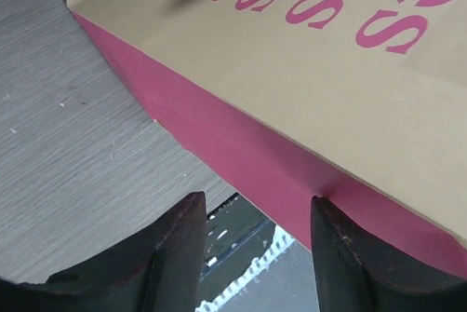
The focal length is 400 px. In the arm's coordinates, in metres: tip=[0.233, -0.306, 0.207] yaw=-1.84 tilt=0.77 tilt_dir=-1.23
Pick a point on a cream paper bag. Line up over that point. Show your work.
Cream paper bag: pixel (450, 72)
Where the gripper would land: (89, 82)
Error right in the image ~ 0.041 m
Error up in the image ~ 0.050 m
Image right, in the arm's axes = (cos(yaw), sin(yaw)) = (cos(-1.84), sin(-1.84)) = (-0.266, -0.964)
Image up, in the arm's axes = (-sin(yaw), cos(yaw)) = (0.964, -0.266)
Move = error right * image right + error up * image up = 0.041 * (-0.266, -0.964) + 0.050 * (0.964, -0.266) = (0.037, -0.053) m
Target = tip + move = (0.233, -0.306) + (0.037, -0.053) = (0.270, -0.359) m
Distance to move = sqrt(0.037**2 + (-0.053)**2) = 0.065 m
Already lined up (within 0.02 m)? 0.065 >= 0.02, so no
